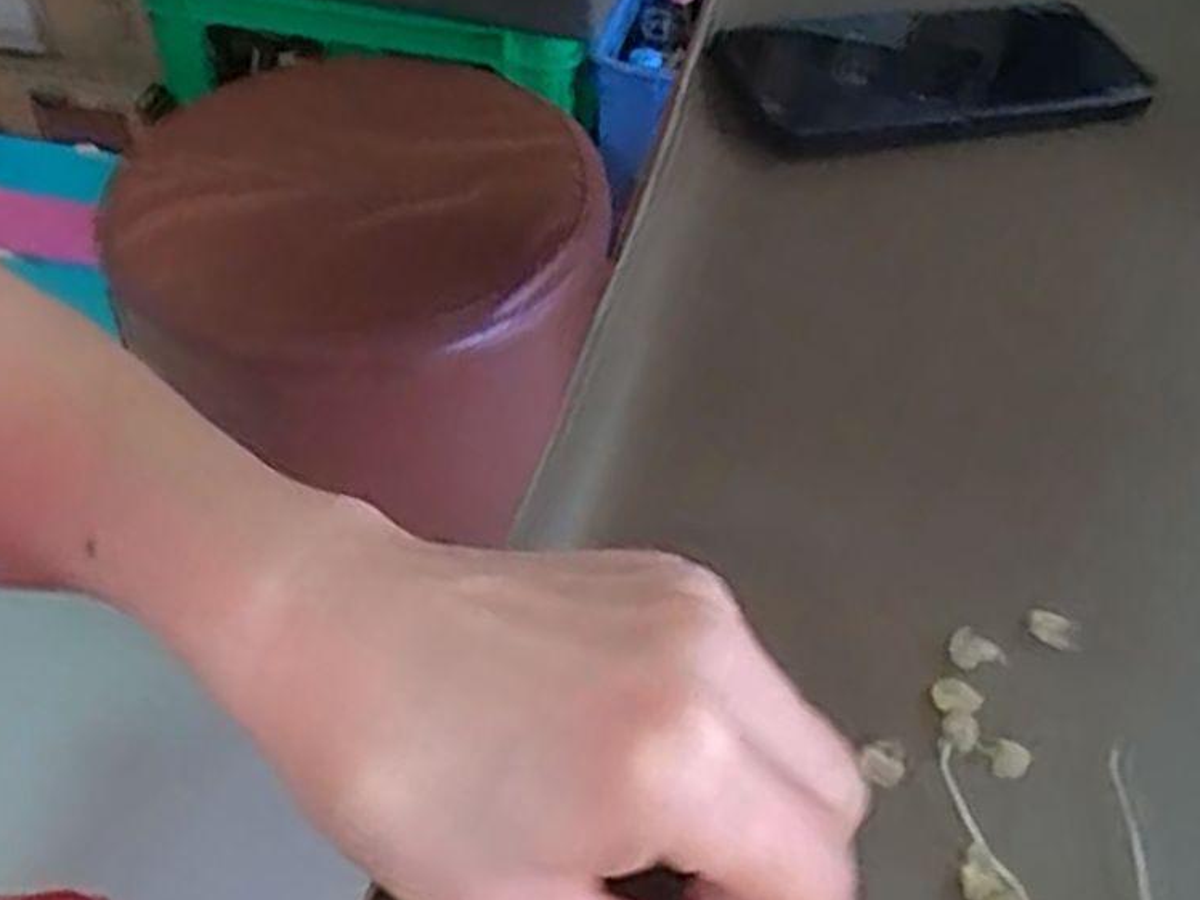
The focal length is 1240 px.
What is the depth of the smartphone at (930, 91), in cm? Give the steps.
Opposite edges: (724, 102), (1136, 62)
Physical size parallel to the image plane ~ 16.6 cm
Size in pixels = sqrt((1136 - 724)**2 + (102 - 62)**2) = 414 px
Depth = focal length * physical size / size in pixels = 1240 * 16.6 / 414 = 49.7 cm
